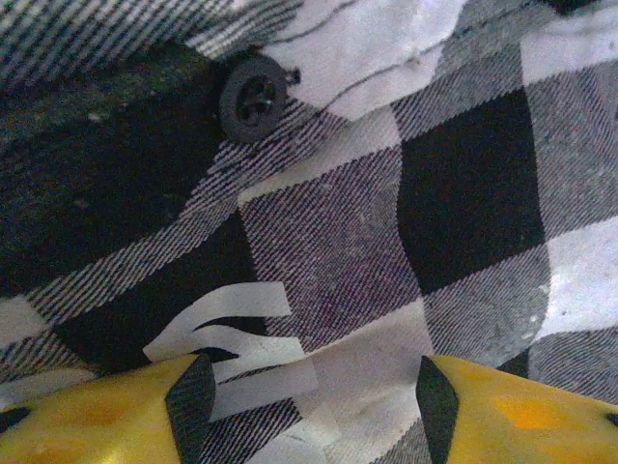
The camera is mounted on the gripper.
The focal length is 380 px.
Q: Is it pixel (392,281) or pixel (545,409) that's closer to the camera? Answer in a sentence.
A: It looks like pixel (545,409) is nearer.
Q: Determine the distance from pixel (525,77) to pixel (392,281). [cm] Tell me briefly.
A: Around 5.8cm, point to point.
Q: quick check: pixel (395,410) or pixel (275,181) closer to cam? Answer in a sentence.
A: Pixel (275,181) is closer to the camera.
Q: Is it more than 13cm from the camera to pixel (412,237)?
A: no
